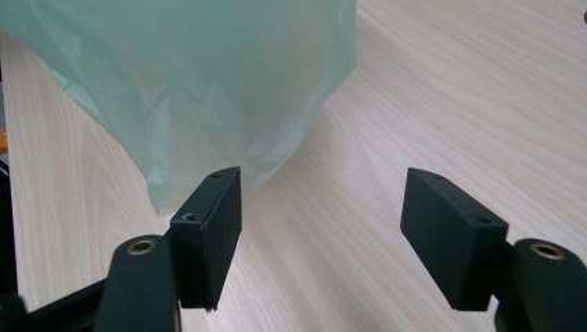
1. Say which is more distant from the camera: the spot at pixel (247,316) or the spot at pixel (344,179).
the spot at pixel (344,179)
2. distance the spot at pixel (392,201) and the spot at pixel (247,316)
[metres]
0.118 m
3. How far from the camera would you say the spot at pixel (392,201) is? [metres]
0.205 m
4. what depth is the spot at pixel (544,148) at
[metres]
0.210 m
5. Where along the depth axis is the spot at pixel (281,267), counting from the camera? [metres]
0.191 m
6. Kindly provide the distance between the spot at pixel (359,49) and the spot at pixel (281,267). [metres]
0.213 m
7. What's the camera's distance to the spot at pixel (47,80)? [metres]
0.324 m
